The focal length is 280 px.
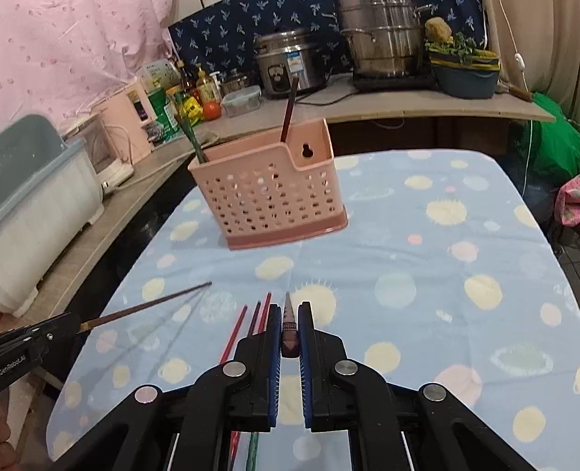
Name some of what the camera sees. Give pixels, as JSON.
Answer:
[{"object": "dark chopstick", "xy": [289, 325]}]

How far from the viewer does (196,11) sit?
999 mm

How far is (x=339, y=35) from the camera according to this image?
1010mm

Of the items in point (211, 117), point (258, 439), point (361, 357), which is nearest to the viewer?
point (258, 439)

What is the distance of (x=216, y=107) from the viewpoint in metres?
1.004

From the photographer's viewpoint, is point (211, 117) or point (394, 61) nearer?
point (394, 61)

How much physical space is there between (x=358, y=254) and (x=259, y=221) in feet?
0.473

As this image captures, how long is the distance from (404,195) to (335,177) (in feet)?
0.446

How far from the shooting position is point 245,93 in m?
0.944

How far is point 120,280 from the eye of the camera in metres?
0.788

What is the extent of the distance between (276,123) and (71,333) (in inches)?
28.42

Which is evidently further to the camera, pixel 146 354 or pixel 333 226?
pixel 333 226

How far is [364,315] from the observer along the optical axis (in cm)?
28.6

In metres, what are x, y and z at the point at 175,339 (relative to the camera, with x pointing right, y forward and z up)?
(-0.146, 0.326, -0.132)

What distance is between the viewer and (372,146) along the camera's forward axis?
0.830 meters

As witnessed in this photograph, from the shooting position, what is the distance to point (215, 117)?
1.019 m

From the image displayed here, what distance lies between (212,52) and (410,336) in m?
1.444

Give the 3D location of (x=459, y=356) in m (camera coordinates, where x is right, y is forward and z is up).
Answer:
(0.159, 0.216, -0.113)
